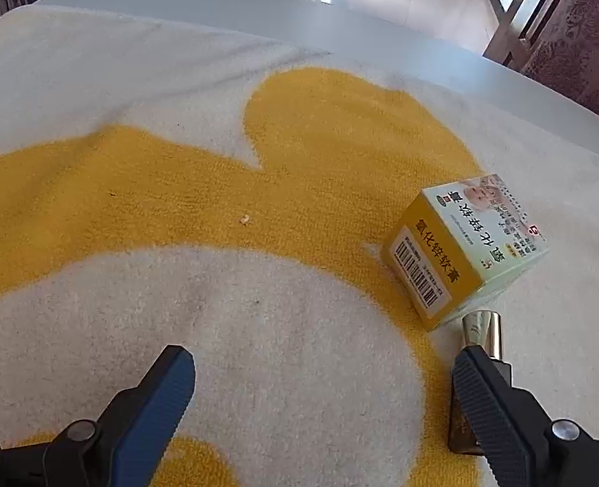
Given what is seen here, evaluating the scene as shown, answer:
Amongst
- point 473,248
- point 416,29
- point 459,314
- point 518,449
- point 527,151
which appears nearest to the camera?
point 518,449

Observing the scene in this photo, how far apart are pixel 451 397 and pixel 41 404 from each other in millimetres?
160

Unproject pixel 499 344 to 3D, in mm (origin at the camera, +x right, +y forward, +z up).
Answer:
(83, 145, -43)

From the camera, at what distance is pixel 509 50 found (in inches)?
42.46

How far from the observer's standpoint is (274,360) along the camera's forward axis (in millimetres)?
142

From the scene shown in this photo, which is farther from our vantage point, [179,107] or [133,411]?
[179,107]

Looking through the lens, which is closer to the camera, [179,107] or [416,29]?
[179,107]

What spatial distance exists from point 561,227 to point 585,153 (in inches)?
5.49

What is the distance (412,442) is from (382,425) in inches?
0.55

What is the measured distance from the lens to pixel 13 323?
125 mm

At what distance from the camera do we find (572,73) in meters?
0.424

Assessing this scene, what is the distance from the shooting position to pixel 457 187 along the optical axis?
150 mm

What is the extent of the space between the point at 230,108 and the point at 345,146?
0.232ft

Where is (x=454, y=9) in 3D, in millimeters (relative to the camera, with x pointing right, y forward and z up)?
(1127, 2377, 1741)

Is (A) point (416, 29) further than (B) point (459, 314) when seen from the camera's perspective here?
Yes

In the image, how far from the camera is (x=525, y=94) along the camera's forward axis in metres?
0.334

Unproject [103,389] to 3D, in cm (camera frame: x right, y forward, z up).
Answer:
(-7.1, 12.2, -5.2)

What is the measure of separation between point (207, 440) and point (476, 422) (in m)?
0.087

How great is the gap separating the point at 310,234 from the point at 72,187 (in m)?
0.118

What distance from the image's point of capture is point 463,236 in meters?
0.135

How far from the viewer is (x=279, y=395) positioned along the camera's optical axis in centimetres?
13.5

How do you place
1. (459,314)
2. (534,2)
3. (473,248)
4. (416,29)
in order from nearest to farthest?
(473,248), (459,314), (534,2), (416,29)

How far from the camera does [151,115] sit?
20.3 centimetres
